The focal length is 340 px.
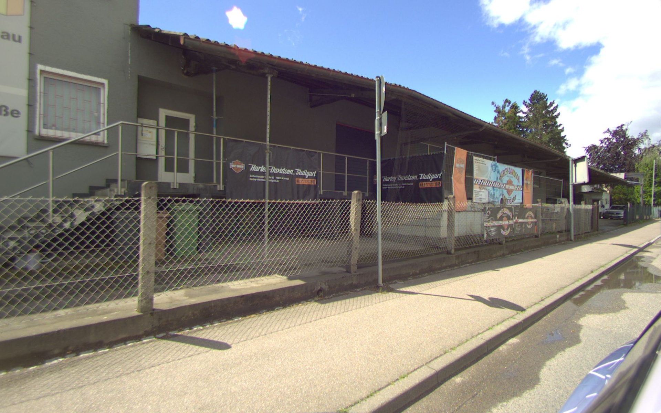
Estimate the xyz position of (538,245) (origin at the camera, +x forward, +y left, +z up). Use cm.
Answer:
(1121, -697, -135)

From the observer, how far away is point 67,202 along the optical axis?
23.5 ft

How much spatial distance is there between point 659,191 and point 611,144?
22.7 m

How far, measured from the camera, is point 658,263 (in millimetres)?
9202

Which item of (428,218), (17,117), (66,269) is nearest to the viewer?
(66,269)

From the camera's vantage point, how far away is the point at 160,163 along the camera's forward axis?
8881 mm

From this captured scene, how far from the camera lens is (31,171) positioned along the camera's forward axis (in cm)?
681

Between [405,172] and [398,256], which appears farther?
[405,172]

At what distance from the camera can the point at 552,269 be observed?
7429 millimetres

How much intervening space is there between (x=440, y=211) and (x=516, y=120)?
6495 centimetres

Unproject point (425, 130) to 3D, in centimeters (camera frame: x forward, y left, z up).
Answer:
(1614, -467, 327)

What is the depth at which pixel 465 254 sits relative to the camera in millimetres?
7870

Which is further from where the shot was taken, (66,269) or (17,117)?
(17,117)

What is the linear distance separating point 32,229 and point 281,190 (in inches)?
192

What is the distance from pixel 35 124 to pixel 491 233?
34.2ft

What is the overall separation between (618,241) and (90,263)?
17.5 m

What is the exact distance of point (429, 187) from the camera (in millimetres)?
9680

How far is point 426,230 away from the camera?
384 inches

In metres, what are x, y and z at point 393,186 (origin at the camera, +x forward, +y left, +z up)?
(10.06, -1.98, 0.46)

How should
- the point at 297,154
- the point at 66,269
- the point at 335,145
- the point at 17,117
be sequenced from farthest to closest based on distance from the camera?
the point at 335,145
the point at 297,154
the point at 17,117
the point at 66,269

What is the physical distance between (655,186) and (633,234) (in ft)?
139

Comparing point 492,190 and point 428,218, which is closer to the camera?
point 428,218

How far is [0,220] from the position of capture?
21.3ft
